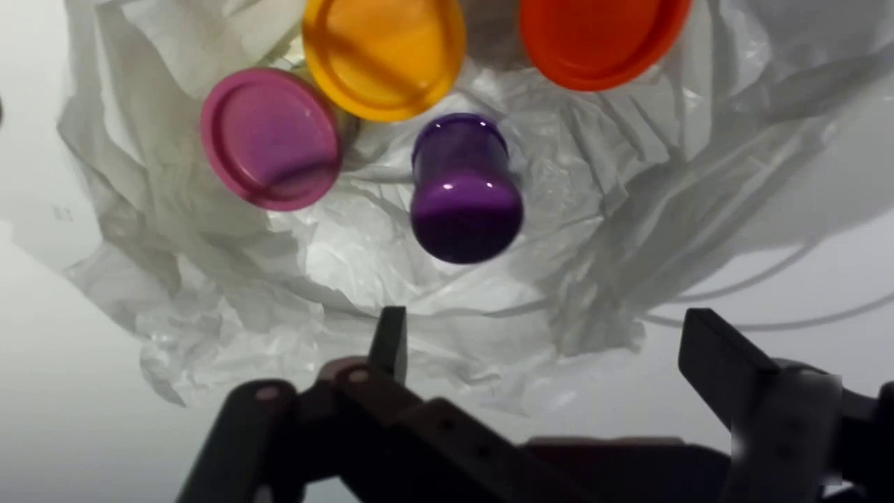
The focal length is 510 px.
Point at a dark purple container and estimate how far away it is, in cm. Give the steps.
Pixel: (466, 210)
Endpoints: (416, 188), (517, 188)
Size in pixels = 517 - 416 = 101 px
Physical size: about 3.7 cm
Distance = focal length * physical size / size in pixels = 510 * 3.7 / 101 = 18.7 cm
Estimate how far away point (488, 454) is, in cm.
8.4
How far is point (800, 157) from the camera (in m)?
0.21
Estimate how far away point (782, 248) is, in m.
0.27
